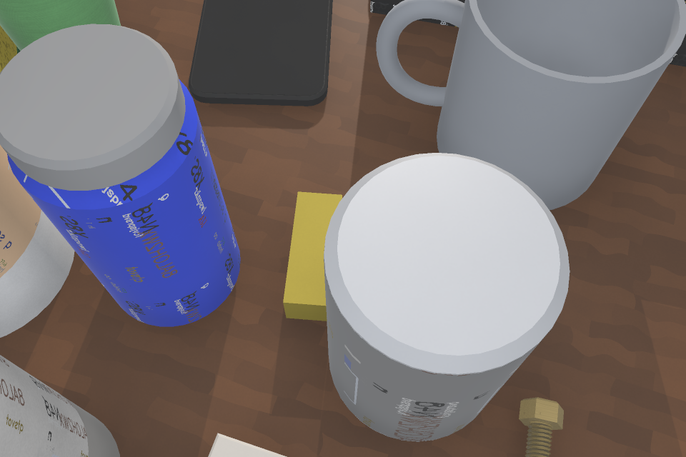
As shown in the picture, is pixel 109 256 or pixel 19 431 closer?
pixel 19 431

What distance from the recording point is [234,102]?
0.35 meters

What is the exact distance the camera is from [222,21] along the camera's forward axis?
375mm

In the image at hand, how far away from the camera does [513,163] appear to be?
0.960ft

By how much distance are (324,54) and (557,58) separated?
12.5cm

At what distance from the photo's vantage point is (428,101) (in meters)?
0.33

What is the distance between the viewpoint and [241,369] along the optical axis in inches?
11.30

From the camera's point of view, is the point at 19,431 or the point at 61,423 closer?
the point at 19,431

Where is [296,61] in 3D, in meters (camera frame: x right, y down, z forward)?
(-0.026, -0.093, 0.361)

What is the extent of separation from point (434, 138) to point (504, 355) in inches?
7.35

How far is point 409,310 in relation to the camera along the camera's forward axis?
0.18m

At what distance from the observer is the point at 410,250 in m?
0.19

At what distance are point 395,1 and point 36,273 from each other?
0.24 m

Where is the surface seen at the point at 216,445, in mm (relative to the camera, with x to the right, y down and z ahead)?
(-49, 84, 250)

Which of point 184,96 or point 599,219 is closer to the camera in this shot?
point 184,96

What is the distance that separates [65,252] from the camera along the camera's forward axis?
30.3 centimetres

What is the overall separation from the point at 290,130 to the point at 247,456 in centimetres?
17.3
